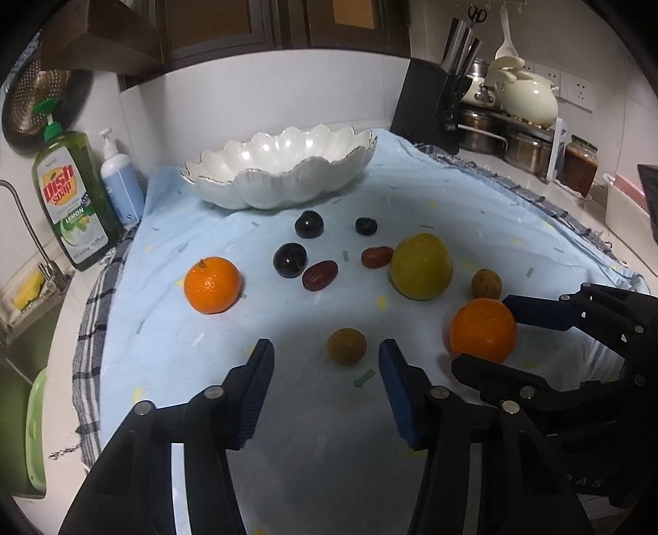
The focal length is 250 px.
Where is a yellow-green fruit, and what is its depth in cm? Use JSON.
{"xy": [422, 266], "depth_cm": 16.2}
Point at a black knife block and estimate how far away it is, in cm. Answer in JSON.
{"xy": [436, 107], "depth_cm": 40.8}
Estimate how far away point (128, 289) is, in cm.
21.2
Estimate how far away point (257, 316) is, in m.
0.181
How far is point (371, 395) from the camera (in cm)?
13.2
